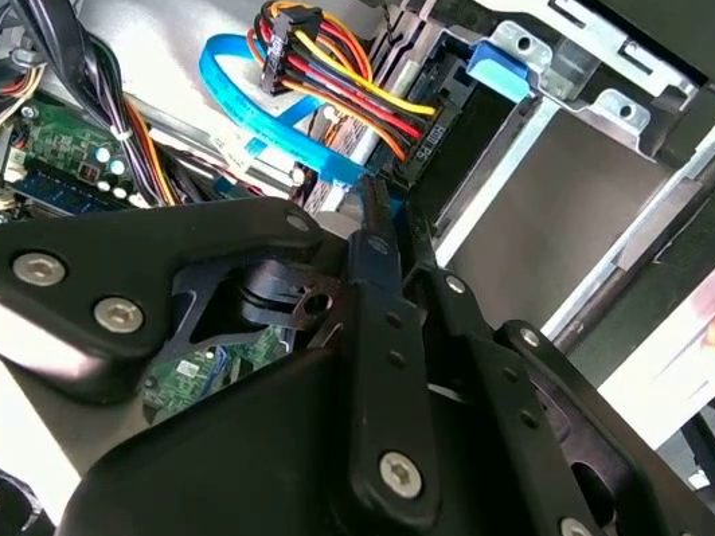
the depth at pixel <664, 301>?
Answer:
~159 millimeters
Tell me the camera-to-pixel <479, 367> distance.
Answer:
~97 millimeters
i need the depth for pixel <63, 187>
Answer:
~286 millimeters
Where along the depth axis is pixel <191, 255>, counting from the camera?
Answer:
~90 millimeters
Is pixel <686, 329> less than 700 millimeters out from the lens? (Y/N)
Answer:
Y
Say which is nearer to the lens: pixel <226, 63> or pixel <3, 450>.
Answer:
pixel <3, 450>
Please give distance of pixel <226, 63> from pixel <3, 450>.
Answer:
~252 millimeters
